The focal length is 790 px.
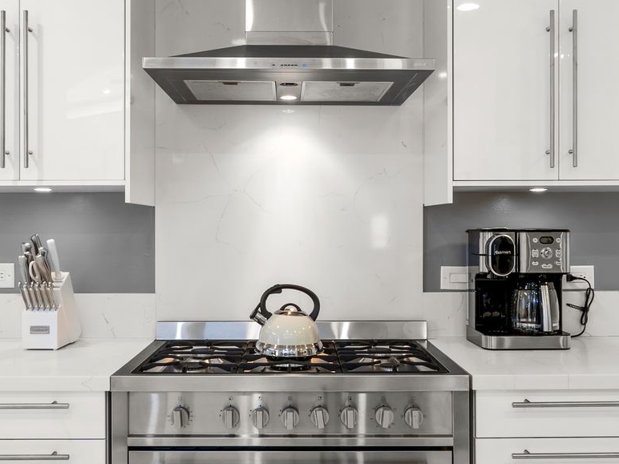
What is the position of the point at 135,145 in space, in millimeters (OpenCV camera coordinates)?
(-536, -265, 2403)

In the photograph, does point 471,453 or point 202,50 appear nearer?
point 471,453

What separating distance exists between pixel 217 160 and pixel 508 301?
109cm

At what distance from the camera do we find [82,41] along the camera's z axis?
2.33m

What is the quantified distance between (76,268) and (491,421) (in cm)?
149

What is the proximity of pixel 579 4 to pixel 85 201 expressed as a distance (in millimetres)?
1730

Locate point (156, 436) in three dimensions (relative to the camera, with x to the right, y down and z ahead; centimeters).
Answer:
(-41, 54, 208)

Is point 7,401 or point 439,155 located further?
point 439,155

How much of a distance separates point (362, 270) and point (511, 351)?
1.92ft

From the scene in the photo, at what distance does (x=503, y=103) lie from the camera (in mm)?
2353

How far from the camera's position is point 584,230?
2803 mm

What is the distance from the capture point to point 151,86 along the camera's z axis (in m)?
2.64

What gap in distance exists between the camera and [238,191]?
9.07 feet

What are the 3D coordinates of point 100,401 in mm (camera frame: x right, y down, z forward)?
(-552, 448, 2067)

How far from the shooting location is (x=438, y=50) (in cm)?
249

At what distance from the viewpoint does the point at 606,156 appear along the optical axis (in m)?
2.36

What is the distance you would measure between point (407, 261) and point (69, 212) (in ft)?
3.93

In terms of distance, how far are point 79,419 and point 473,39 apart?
155 cm

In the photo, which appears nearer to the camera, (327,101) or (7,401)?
(7,401)

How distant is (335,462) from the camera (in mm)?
2088

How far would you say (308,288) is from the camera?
2.75m
